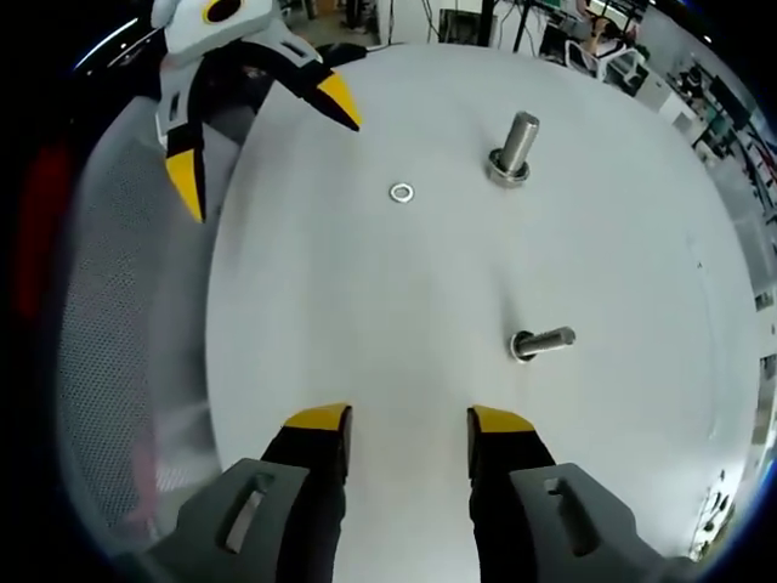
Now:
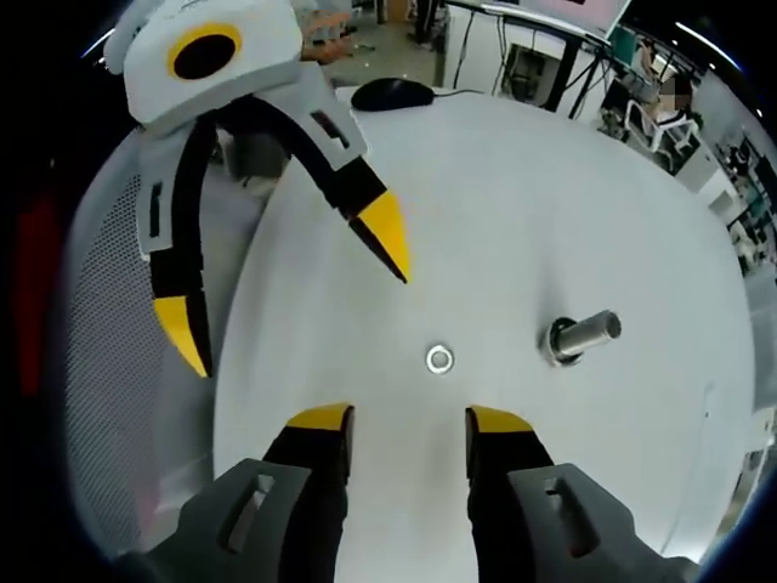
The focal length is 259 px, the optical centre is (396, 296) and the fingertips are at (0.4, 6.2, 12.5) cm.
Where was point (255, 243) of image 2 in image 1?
[234, 179]
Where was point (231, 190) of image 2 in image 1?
[216, 136]
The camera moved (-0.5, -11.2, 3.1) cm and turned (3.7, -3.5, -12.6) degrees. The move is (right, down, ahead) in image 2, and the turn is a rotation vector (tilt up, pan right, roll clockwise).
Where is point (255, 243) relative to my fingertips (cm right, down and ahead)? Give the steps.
Match in image 1: (234, 179)
Lens distortion: too large to triangulate
Estimated depth ≈ 20.7 cm
Right of the camera ≈ -12.8 cm
Down from the camera ≈ -4.9 cm
From the fingertips = (right, down, depth) − fingertips = (-12.8, -4.9, 20.7) − (0.4, 6.2, 12.5) = (-13.2, -11.1, 8.2) cm
Would the fingertips close on that exact spot? no
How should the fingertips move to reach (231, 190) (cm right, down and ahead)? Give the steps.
Match in image 1: (216, 136)
Lens distortion: too large to triangulate
Estimated depth ≈ 19.0 cm
Right of the camera ≈ -15.4 cm
Down from the camera ≈ -9.9 cm
From the fingertips = (right, down, depth) − fingertips = (-15.4, -9.9, 19.0) − (0.4, 6.2, 12.5) = (-15.8, -16.1, 6.5) cm
Would the fingertips close on that exact spot? no
